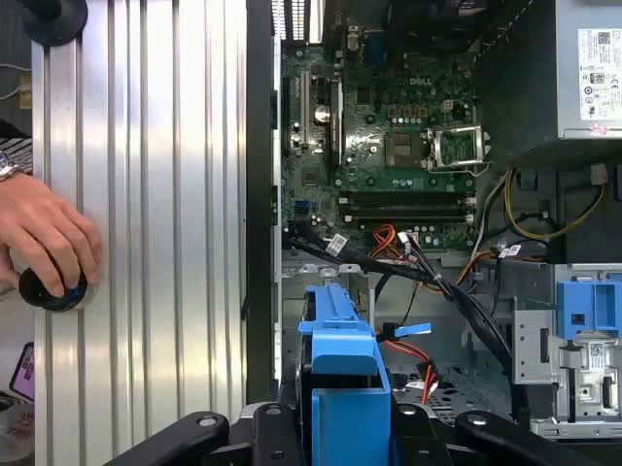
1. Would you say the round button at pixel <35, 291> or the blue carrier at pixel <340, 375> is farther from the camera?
round button
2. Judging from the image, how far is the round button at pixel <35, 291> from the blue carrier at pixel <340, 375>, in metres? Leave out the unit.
0.431
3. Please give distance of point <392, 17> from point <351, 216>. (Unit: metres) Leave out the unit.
0.205
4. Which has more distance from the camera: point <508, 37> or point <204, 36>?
point <204, 36>
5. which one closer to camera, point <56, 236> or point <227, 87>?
point <56, 236>
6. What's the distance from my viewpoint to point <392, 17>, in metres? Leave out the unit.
0.375
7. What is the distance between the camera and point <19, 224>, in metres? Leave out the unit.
0.393
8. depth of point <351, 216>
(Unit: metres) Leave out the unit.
0.440
